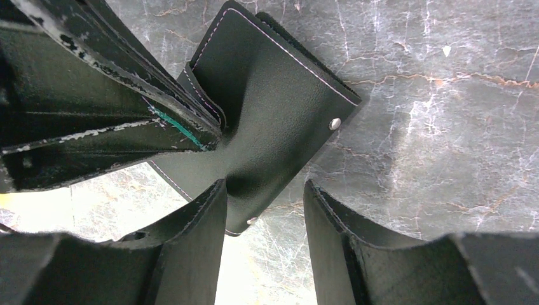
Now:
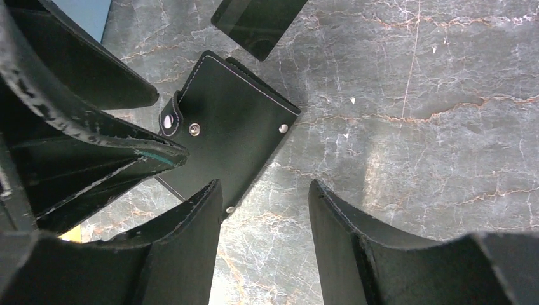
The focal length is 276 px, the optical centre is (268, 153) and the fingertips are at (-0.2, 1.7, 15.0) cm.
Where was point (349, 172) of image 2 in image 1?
[424, 157]
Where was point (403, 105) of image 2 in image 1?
[532, 61]
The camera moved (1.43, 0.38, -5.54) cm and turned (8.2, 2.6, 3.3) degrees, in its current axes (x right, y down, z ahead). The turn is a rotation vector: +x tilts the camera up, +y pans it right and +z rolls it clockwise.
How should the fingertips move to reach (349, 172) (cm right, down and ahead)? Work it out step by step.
Same point in image 1: (424, 157)
Lens distortion: small
Corrected for the turn = (424, 157) rotated by (-8.2, -2.6, -3.3) degrees = (410, 188)
Disparity in x = 410 − 349 = 61 px
Pixels from centre = 410 − 268 = 142 px
Depth = (focal length × move right − pixels from centre × move ahead) ÷ disparity = (276 × 1.43 − 142 × (-5.54)) ÷ 61 = (394.68 − (-786.68)) ÷ 61 = 1181.36 ÷ 61 = 19.4 cm
Right of the camera = (x − centre x) × depth ÷ focal length = (349 − 268) × 19.4 ÷ 276 = 5.7 cm
Down from the camera = (y − centre y) × depth ÷ focal length = (172 − 153) × 19.4 ÷ 276 = 1.3 cm
Offset = (right, down, depth) − fingertips = (5.7, 1.3, 19.4) − (-0.2, 1.7, 15.0) = (5.9, -0.4, 4.4) cm
Between the fingers? no
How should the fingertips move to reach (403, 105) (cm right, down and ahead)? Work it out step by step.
Same point in image 1: (532, 61)
Lens distortion: small
Corrected for the turn = (532, 61) rotated by (-8.2, -2.6, -3.3) degrees = (496, 93)
Disparity in x = 496 − 403 = 93 px
Pixels from centre = 496 − 268 = 228 px
Depth = (focal length × move right − pixels from centre × move ahead) ÷ disparity = (276 × 1.43 − 228 × (-5.54)) ÷ 93 = (394.68 − (-1263.12)) ÷ 93 = 1657.8 ÷ 93 = 17.8 cm
Right of the camera = (x − centre x) × depth ÷ focal length = (403 − 268) × 17.8 ÷ 276 = 8.7 cm
Down from the camera = (y − centre y) × depth ÷ focal length = (105 − 153) × 17.8 ÷ 276 = -3.1 cm
Offset = (right, down, depth) − fingertips = (8.7, -3.1, 17.8) − (-0.2, 1.7, 15.0) = (8.9, -4.8, 2.8) cm
Between the fingers? no
